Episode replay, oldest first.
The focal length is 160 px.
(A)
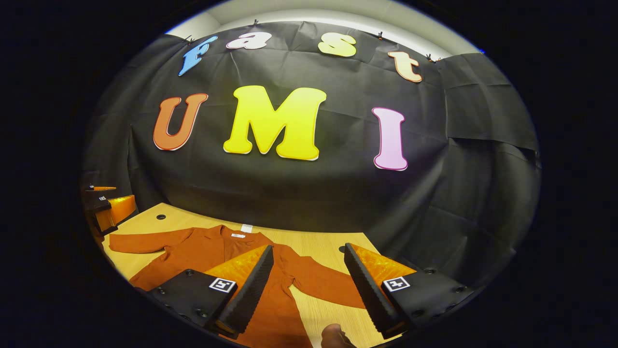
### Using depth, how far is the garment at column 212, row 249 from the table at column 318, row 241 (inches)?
16.1

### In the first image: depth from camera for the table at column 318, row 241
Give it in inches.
23.0

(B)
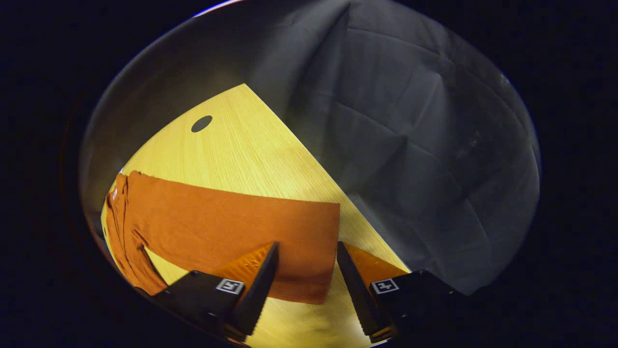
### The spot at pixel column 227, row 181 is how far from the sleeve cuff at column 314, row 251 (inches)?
5.3

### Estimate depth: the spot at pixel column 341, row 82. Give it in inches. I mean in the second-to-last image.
23.2

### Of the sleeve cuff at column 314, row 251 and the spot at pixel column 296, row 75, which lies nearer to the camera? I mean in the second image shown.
sleeve cuff at column 314, row 251

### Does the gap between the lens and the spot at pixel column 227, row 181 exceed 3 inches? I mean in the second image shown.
Yes

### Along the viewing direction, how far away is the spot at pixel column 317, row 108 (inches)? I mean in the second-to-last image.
22.5

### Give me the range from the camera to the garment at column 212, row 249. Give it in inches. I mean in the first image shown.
15.1

